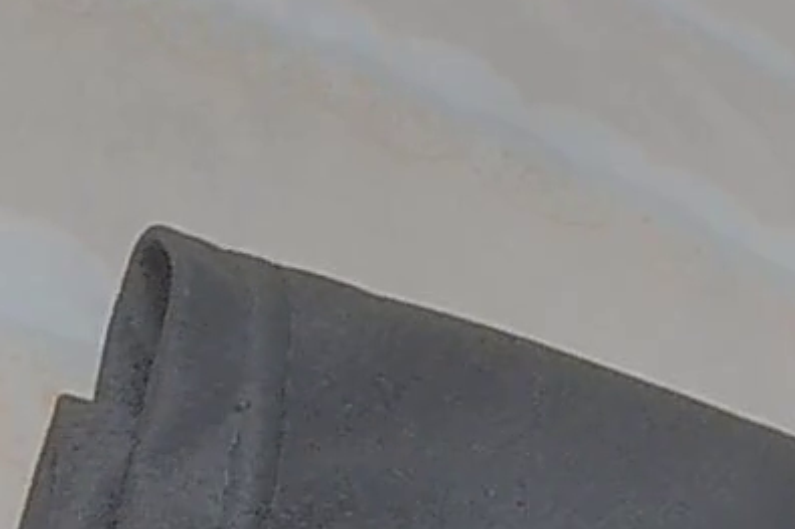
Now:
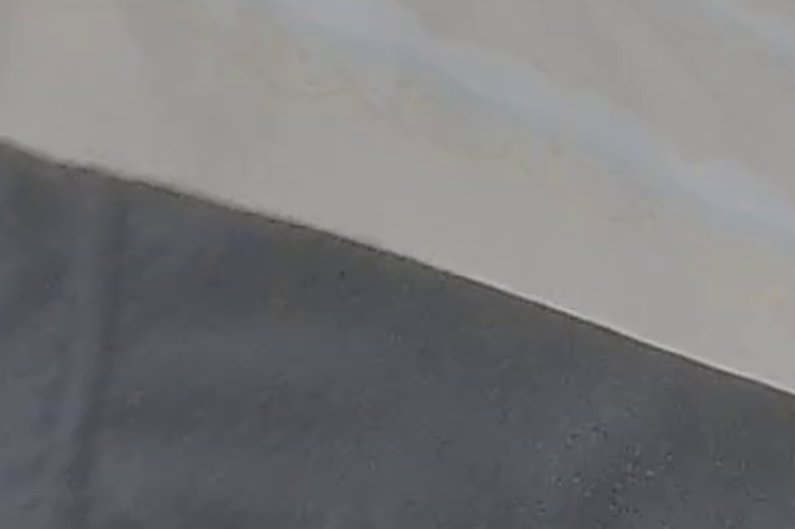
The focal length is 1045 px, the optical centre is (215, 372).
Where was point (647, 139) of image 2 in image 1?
[728, 205]
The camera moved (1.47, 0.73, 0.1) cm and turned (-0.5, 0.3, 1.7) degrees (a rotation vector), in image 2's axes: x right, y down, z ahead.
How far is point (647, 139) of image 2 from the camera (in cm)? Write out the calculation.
Match in image 1: (728, 205)
Lens distortion: too large to triangulate
Depth by eye ~ 18.2 cm
